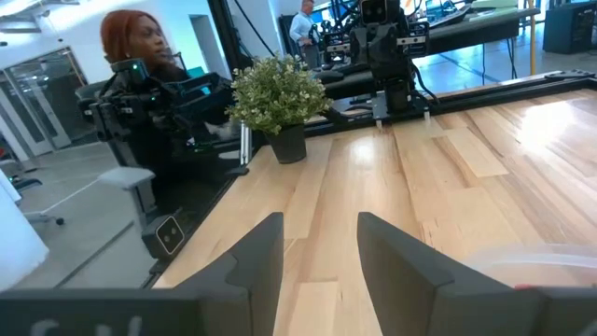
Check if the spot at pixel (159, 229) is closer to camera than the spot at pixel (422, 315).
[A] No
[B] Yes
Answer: [A]
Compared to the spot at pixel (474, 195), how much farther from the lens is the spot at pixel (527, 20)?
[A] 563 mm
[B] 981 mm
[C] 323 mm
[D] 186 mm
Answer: [A]
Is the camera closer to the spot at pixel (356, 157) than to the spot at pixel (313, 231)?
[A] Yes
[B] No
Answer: [B]
